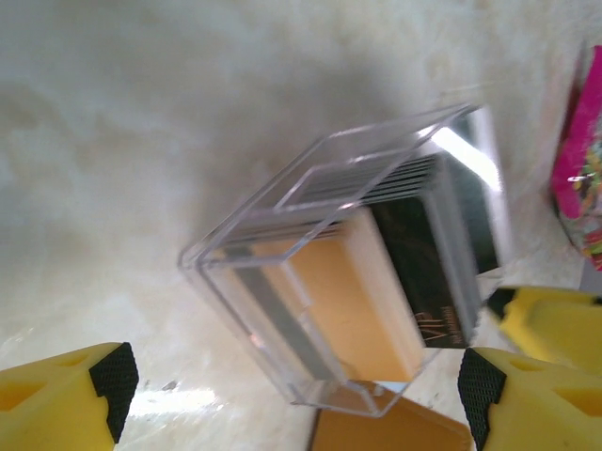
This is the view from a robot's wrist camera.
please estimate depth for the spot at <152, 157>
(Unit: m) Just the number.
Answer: 0.133
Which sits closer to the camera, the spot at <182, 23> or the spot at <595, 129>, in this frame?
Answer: spot at <182, 23>
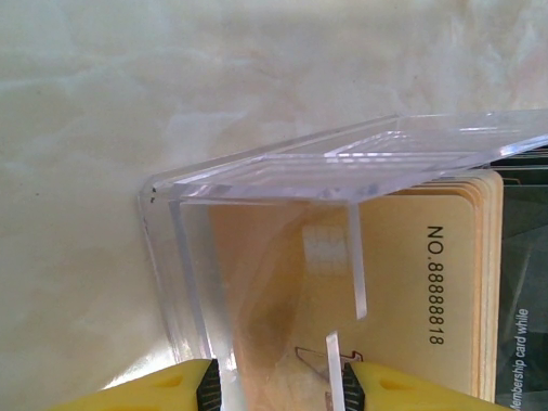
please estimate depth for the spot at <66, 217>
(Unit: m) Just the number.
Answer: 0.085
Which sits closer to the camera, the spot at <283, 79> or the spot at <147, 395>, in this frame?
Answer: spot at <147, 395>
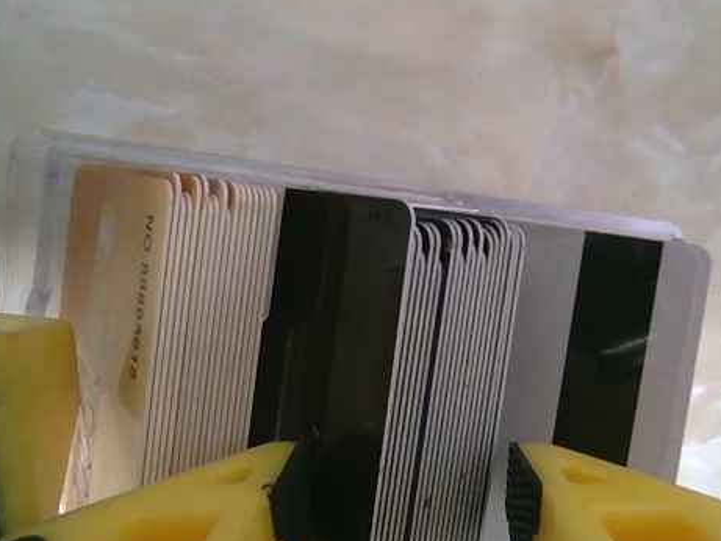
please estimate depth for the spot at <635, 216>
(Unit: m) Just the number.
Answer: 0.168
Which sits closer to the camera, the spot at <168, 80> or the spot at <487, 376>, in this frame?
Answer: spot at <487, 376>
